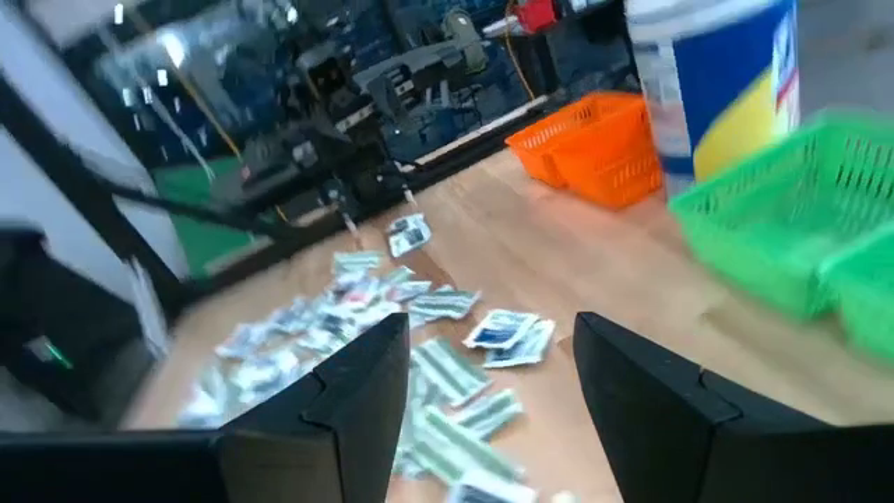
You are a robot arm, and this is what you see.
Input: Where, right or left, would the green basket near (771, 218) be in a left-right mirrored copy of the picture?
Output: left
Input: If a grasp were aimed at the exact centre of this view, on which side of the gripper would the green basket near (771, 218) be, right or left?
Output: right
